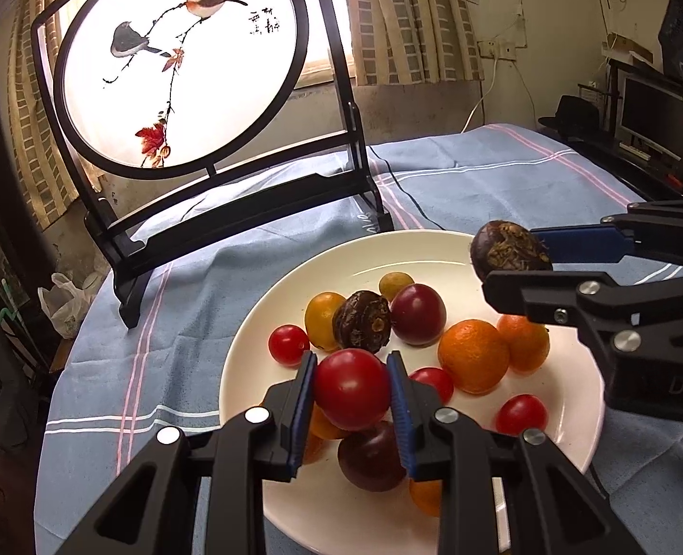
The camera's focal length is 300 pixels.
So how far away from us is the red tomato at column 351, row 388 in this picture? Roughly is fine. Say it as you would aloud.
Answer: ninety-six millimetres
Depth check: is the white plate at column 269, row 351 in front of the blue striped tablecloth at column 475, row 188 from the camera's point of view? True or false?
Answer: true
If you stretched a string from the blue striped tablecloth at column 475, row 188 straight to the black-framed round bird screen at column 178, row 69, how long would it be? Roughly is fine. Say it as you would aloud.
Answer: three hundred ninety-eight millimetres
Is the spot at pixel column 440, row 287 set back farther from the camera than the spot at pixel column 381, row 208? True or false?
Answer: false
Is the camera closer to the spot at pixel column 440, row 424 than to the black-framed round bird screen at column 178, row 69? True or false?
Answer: true
